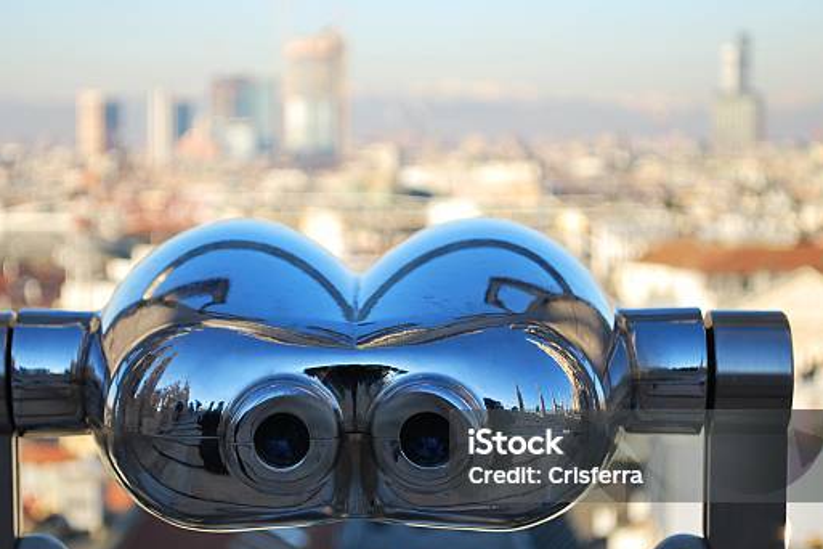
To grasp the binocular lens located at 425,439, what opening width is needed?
About 1.0 inches across.
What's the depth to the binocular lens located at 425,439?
It's 45.5 inches away.
